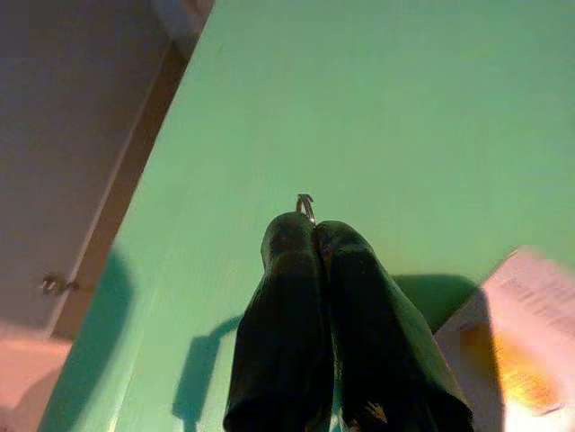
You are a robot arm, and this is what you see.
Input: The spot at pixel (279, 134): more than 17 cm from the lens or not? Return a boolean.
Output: True
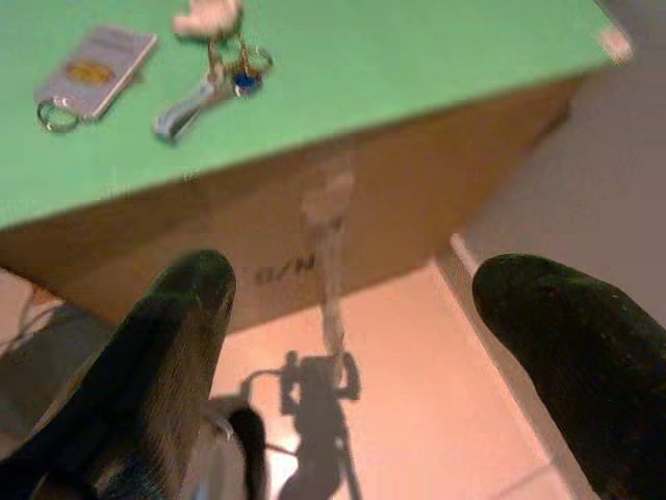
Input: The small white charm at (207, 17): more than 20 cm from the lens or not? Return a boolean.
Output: True
